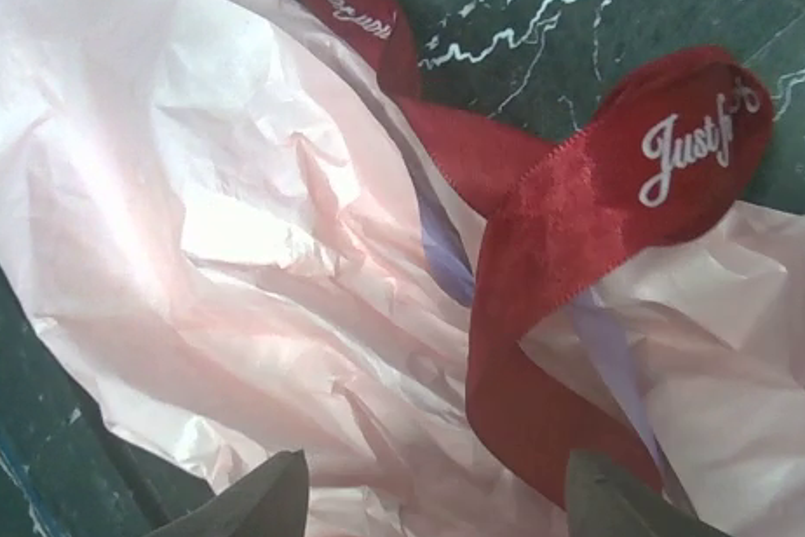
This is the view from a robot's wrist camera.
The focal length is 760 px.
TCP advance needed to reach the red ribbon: 0.03 m
